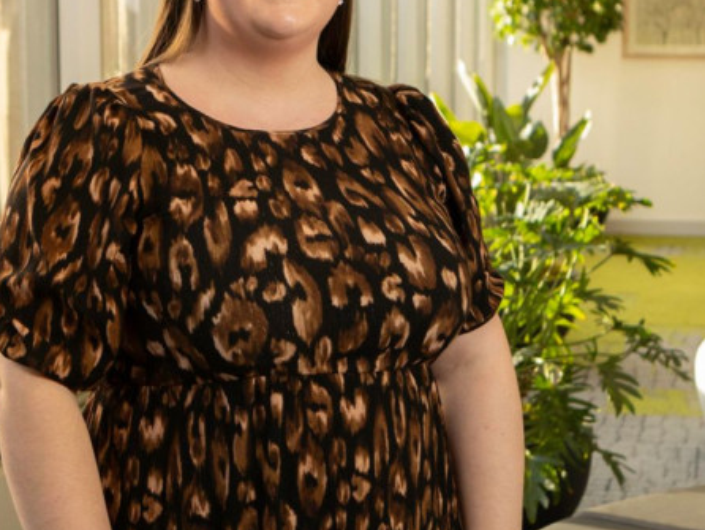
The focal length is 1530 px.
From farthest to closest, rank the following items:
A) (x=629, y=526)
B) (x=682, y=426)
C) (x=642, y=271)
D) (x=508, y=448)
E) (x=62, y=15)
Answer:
(x=642, y=271) → (x=682, y=426) → (x=62, y=15) → (x=629, y=526) → (x=508, y=448)

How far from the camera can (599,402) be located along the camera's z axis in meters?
6.22

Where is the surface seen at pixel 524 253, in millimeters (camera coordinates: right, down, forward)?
(469, -31, 4220)

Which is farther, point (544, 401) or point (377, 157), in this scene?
point (544, 401)

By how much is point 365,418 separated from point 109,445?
0.84ft

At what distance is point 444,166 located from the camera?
171cm

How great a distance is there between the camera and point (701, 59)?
11.3 m

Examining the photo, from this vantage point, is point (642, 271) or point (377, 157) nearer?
point (377, 157)

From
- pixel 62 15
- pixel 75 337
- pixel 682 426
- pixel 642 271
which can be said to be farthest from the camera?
pixel 642 271

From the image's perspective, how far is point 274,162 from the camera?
1.53 meters

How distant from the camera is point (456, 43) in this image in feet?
32.9

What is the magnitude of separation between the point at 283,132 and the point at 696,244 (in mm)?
9665

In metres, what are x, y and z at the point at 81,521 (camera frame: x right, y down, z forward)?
(-0.26, 0.24, 1.44)

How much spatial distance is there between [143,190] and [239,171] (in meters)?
0.10

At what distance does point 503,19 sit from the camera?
10144 millimetres

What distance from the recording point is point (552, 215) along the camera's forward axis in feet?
13.9

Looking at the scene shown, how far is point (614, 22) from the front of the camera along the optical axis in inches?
403

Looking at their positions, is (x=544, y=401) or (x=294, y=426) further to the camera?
(x=544, y=401)

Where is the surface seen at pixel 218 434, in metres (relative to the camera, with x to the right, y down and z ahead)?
(-0.13, 0.16, 1.50)

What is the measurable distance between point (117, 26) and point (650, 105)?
298 inches

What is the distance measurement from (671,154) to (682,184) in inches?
9.3

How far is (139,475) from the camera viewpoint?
4.97 feet

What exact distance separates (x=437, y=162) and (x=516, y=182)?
117 inches
